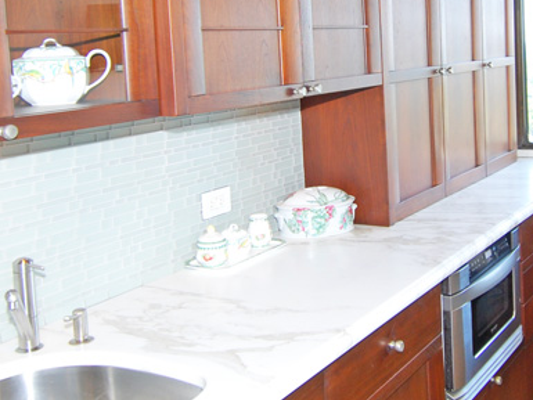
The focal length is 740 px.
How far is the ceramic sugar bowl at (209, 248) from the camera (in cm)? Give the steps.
Endpoints: (209, 224), (209, 268)
True size ≈ 11.8 cm
Apparent size = 268 - 224 = 44 px
Distance from the camera = focal length × true size / apparent size = 740 × 11.8 / 44 = 198.5 cm
